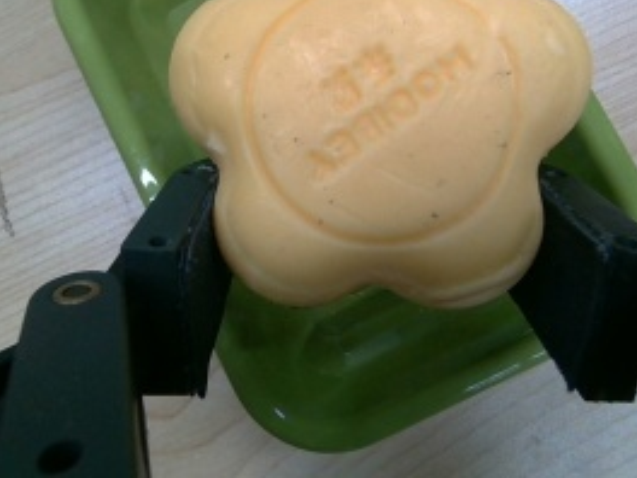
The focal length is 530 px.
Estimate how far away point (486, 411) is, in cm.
13.7
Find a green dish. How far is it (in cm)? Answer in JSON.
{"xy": [314, 351], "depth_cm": 12.5}
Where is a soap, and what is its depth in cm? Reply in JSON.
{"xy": [380, 78], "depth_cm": 6.2}
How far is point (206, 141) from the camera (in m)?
0.07
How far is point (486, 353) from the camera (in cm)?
10.4
